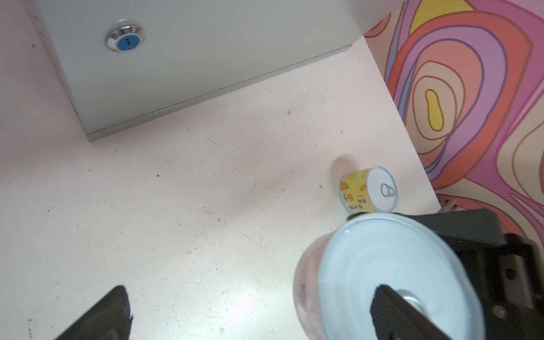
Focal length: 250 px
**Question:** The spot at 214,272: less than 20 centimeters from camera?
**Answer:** No.

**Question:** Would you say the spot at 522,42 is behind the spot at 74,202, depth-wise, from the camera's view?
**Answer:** Yes.

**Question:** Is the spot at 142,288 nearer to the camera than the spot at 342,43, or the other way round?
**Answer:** spot at 142,288

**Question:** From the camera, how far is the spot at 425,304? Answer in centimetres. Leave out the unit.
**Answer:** 13.0

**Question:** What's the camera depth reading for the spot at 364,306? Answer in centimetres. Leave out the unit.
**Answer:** 12.4

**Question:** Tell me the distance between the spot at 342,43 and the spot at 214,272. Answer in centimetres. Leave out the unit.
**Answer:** 45.7

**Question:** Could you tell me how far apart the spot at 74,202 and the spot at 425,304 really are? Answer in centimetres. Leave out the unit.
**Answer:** 32.8

